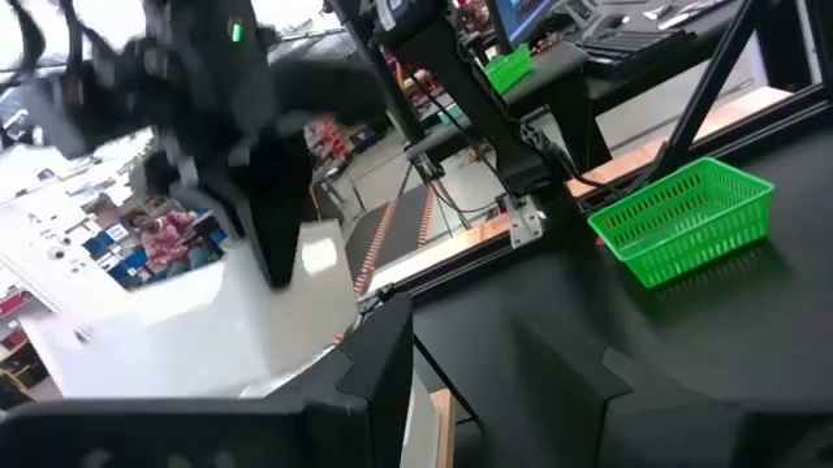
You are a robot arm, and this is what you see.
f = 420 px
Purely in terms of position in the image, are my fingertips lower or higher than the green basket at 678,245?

In the image, the fingertips appear lower than the green basket at 678,245.

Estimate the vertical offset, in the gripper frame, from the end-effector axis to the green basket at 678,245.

Move 3.7 inches down.

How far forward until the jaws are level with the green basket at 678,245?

Estimated 11.6 inches.

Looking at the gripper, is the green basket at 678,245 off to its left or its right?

Right for the green basket at 678,245.

